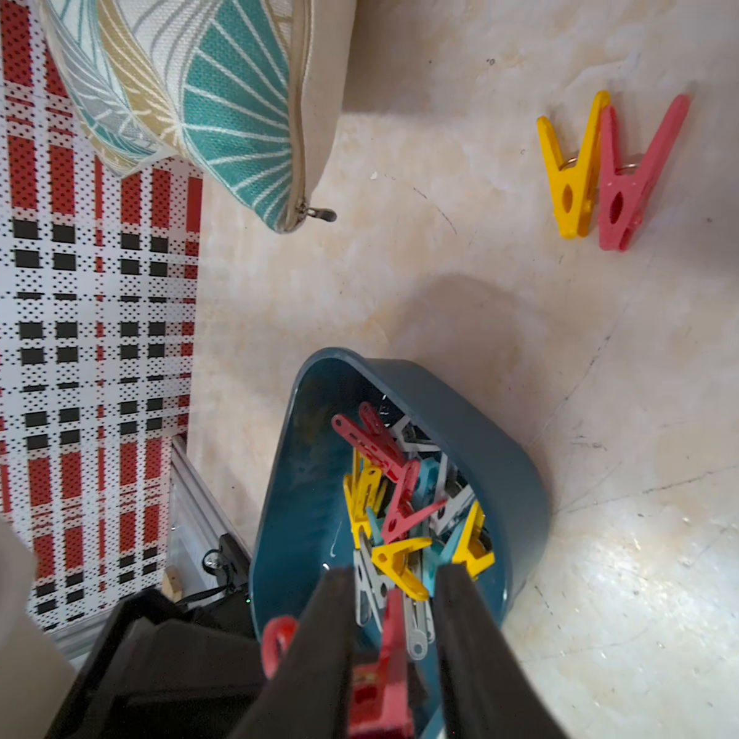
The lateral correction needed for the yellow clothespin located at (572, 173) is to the right.
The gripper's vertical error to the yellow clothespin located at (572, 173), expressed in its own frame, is 7.7 cm up.
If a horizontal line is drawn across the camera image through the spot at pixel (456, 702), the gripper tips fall above it.
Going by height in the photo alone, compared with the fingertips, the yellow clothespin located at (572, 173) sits higher.
